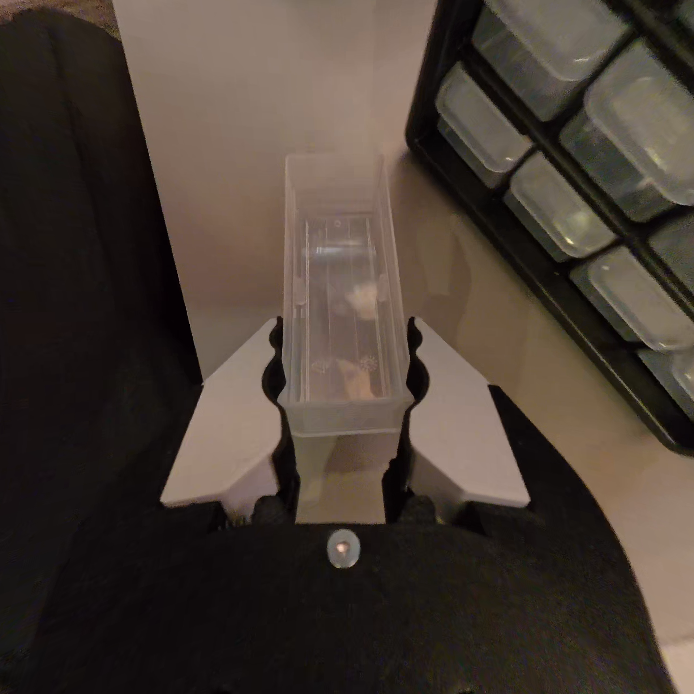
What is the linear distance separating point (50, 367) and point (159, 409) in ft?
0.24

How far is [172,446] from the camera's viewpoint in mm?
71

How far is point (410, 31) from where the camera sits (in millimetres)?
210

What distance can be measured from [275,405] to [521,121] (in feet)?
0.55

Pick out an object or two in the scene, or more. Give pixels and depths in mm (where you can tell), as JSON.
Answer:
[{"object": "black fabric mass", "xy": [67, 225], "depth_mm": 197}, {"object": "beige table", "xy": [232, 157], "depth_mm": 202}, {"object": "clear plastic drawer", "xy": [338, 262]}]

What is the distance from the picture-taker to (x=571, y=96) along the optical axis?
4.61 inches

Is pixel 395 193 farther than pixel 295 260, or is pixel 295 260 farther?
pixel 395 193

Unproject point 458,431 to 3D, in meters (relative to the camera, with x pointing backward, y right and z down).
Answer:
(-0.076, 0.029, 0.022)

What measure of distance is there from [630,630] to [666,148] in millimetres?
137

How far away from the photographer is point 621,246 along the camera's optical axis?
0.449 feet

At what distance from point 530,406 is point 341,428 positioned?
13.3 centimetres

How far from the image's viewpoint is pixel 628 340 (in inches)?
6.63

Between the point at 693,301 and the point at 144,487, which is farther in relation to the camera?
the point at 693,301

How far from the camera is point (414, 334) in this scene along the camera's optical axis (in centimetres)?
12.3

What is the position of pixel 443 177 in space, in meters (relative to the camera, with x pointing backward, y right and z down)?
(-0.185, 0.062, -0.108)

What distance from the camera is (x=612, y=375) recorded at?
0.17 metres

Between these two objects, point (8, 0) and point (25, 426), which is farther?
point (8, 0)

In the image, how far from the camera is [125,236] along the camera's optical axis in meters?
0.20
